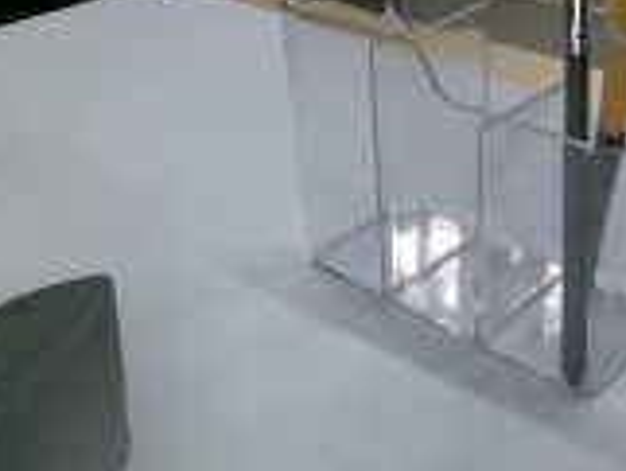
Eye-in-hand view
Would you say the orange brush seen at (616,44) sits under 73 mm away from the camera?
no
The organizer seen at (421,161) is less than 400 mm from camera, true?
yes
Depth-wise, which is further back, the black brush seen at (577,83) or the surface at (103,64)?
It's the surface at (103,64).
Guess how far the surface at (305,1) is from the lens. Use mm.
Approximately 287 mm.
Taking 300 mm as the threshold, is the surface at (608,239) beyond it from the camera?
no
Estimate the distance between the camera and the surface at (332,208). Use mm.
302 mm from the camera.
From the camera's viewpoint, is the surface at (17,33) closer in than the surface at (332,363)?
no
